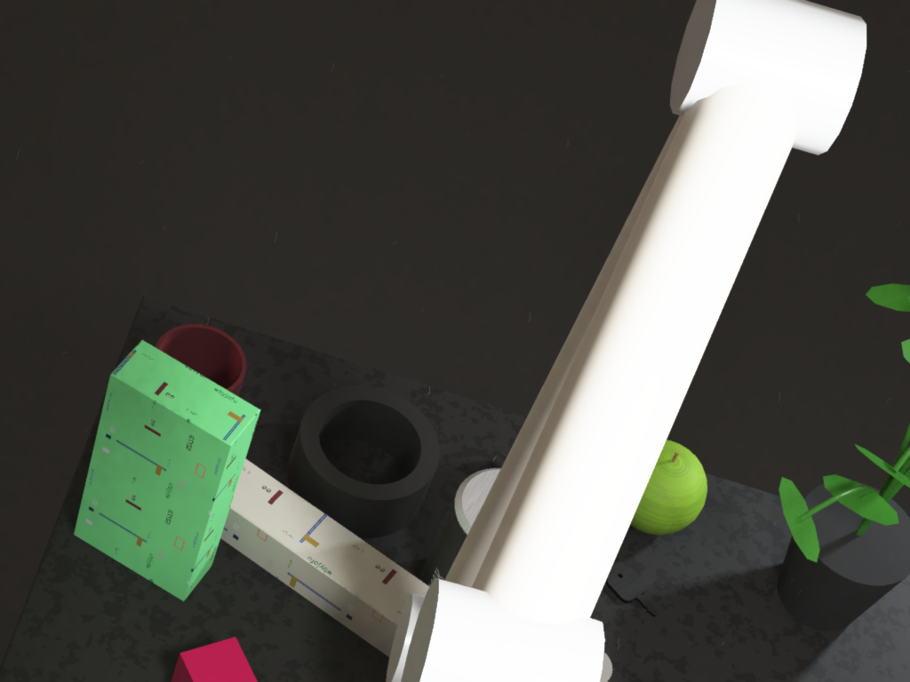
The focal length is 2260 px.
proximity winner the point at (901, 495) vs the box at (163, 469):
the box at (163, 469)
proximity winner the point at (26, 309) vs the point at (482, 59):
the point at (26, 309)
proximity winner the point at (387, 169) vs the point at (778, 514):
the point at (778, 514)
